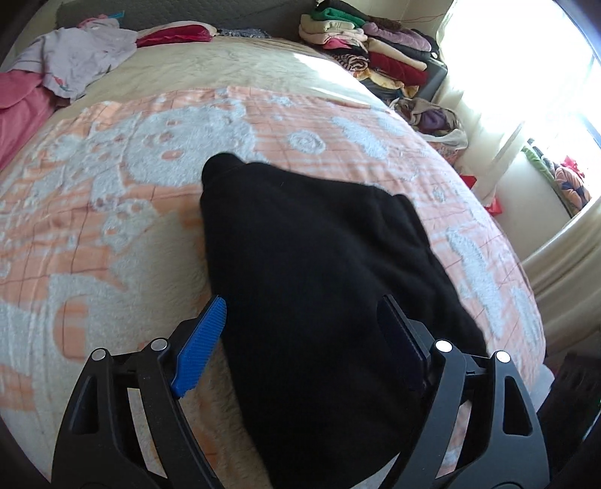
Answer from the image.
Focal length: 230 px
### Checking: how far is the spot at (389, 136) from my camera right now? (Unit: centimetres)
44.8 centimetres

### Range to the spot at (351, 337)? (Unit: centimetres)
12.8 centimetres

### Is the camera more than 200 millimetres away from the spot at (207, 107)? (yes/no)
yes

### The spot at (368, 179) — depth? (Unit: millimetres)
312 millimetres

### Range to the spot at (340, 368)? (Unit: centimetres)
11.7 centimetres

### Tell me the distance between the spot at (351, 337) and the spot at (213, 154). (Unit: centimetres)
25.6 centimetres

